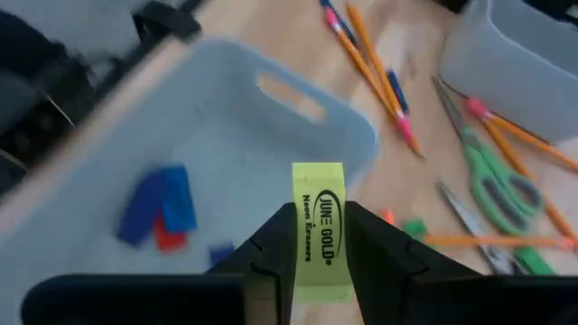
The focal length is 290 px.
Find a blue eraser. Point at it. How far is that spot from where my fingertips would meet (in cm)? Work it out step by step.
Where the fingertips would meet: pixel (319, 213), depth: about 10.9 cm
Blue eraser: pixel (179, 218), depth: about 20.4 cm
Ahead = object depth - fingertip depth = 20.4 - 10.9 = 9.5 cm
Right of the fingertips: about -8.9 cm
Down from the fingertips: about 2.0 cm
Straight-line distance = sqrt(ahead^2 + right^2 + down^2) = sqrt(9.5^2 + (-8.9)^2 + 2.0^2) = 13.2 cm
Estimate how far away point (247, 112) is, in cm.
24.3
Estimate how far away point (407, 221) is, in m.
0.26
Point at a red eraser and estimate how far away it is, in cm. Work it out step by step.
Position in the image: (172, 240)
Opposite edges: (153, 226), (180, 247)
Span in pixels = sqrt((180 - 153)^2 + (247 - 226)^2) = 34 px
Real span: about 2.4 cm
Distance = focal length * real span / span in pixels = 290 * 2.4 / 34 = 20.5 cm
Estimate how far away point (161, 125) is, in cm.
20.0
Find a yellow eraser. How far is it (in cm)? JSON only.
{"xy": [321, 274], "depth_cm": 9.1}
